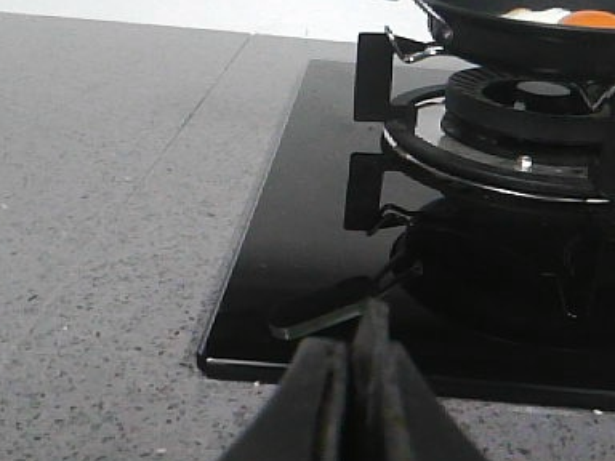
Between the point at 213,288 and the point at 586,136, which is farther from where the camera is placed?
the point at 586,136

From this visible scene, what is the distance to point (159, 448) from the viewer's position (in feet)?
0.730

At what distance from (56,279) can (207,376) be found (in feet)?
0.285

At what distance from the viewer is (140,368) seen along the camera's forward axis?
0.255 m

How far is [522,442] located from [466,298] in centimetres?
7.5

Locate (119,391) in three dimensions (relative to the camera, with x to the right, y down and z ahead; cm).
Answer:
(-5.7, 4.9, 24.5)

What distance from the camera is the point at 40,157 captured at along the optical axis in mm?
418

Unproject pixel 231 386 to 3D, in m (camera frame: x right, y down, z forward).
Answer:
(-0.024, 0.049, 0.249)

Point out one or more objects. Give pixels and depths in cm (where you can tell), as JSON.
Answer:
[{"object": "stone counter", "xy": [24, 237], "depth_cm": 33.5}, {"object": "egg", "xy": [551, 16]}]

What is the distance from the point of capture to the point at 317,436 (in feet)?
0.281

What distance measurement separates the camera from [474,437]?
231 millimetres

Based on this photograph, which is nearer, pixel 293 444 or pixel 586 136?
pixel 293 444

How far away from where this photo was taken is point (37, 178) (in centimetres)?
39.4

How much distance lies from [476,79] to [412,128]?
0.147ft

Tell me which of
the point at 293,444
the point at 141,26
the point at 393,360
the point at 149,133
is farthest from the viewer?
the point at 141,26

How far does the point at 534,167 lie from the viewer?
0.400 metres

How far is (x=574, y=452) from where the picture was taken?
0.226m

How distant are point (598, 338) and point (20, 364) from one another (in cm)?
19.3
